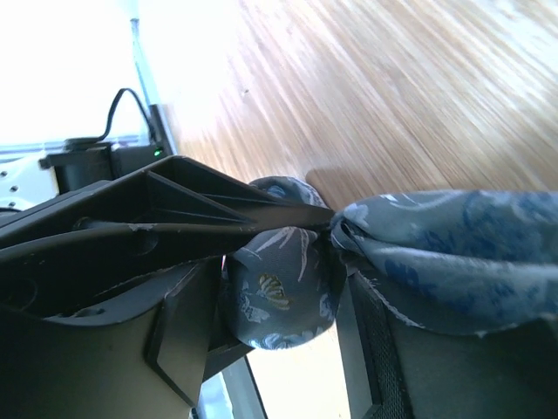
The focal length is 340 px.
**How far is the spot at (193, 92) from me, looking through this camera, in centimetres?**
about 33.1cm

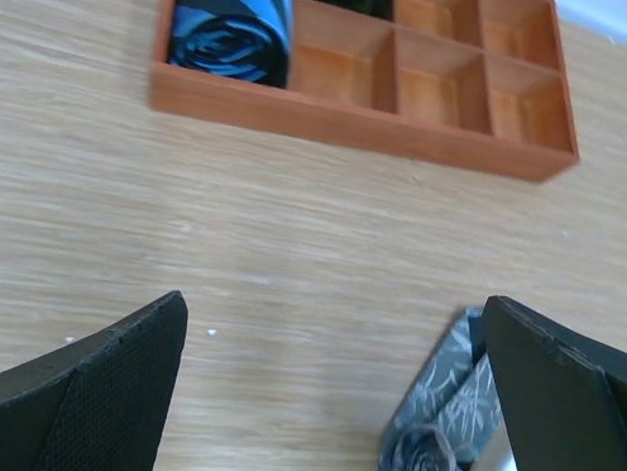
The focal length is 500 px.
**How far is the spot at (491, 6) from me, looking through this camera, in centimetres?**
about 46.5cm

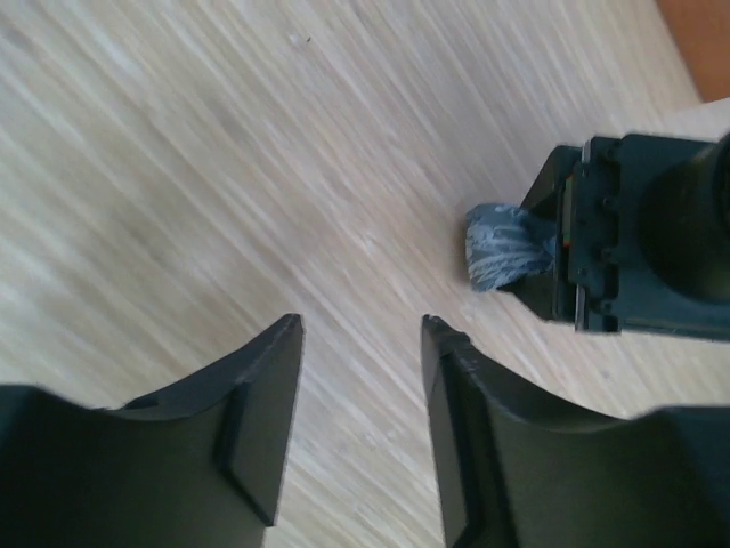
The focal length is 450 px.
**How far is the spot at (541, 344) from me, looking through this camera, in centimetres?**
about 28.6cm

